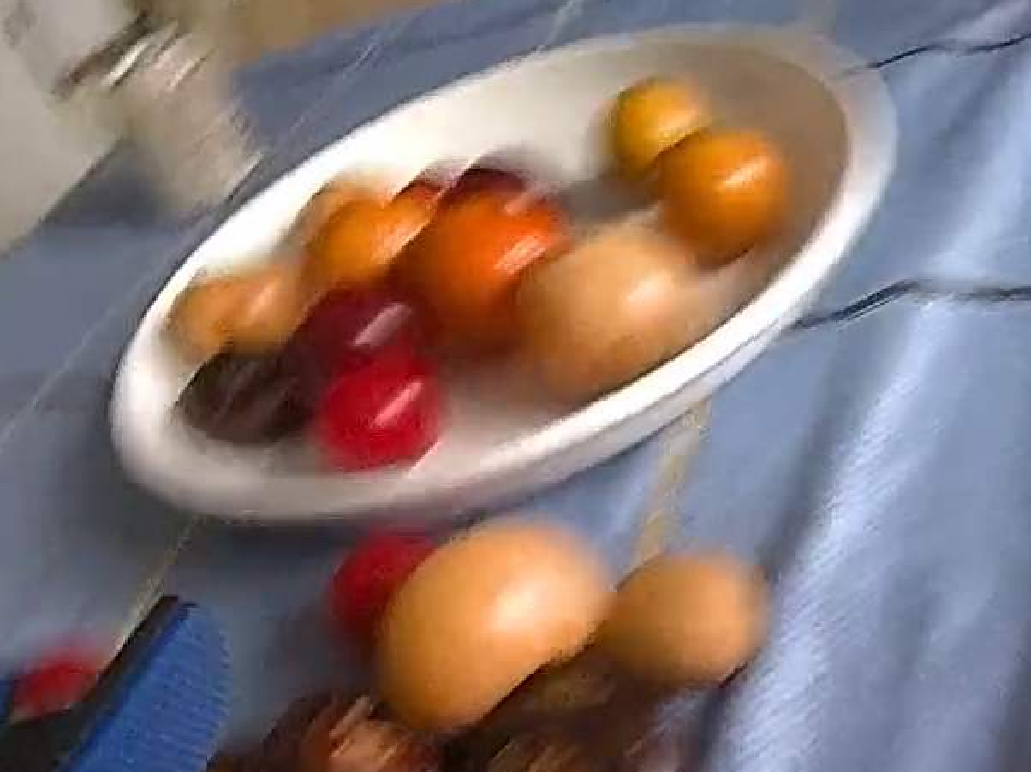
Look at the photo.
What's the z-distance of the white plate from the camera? approx. 22.8 centimeters
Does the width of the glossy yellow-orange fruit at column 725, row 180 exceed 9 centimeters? no
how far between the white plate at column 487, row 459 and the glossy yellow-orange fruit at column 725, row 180 approx. 11.3 centimeters
